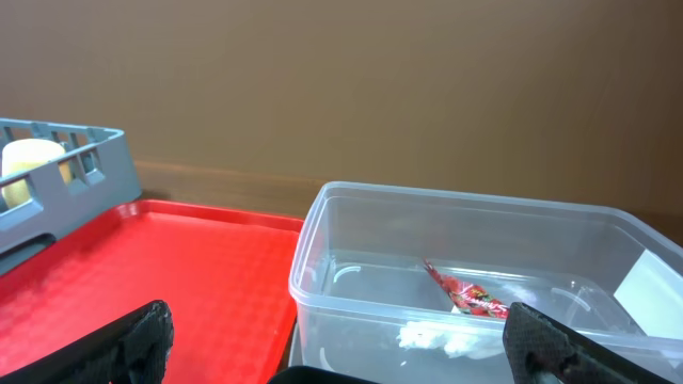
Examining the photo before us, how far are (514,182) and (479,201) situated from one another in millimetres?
272

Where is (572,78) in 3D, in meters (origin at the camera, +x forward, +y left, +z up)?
(0.512, -0.350, 0.168)

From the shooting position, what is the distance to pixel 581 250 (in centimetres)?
37.8

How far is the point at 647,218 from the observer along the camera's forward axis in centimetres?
56.8

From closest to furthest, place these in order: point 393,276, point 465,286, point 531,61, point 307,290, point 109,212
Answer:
point 307,290 → point 465,286 → point 393,276 → point 109,212 → point 531,61

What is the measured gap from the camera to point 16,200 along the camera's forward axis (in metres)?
0.375

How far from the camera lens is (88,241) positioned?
1.390 ft

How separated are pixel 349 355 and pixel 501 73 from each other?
1.518ft

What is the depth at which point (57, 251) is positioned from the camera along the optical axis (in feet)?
1.286

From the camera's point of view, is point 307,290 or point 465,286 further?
point 465,286

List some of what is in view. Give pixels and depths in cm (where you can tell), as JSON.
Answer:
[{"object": "tissue", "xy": [438, 338], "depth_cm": 29.2}, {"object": "snack wrapper", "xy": [464, 296], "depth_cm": 32.5}, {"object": "clear tub", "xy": [310, 266]}]

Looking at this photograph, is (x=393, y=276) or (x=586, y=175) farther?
(x=586, y=175)

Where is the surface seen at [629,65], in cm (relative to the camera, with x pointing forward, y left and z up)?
(49.4, -41.9, 18.0)

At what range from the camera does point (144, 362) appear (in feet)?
0.271

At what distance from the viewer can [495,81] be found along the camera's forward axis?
529 millimetres

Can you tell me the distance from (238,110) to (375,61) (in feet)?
0.817

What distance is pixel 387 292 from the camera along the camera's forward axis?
14.54 inches

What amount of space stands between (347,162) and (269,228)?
0.692 feet
